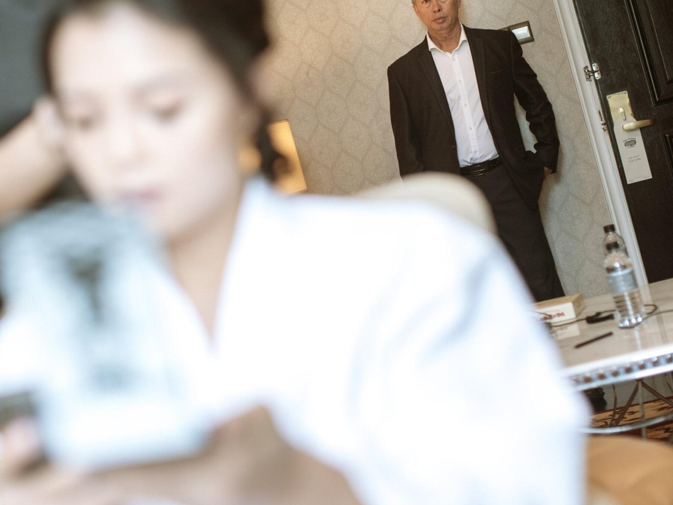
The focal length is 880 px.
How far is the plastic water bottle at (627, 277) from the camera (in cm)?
188.5
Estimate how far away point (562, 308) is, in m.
2.096
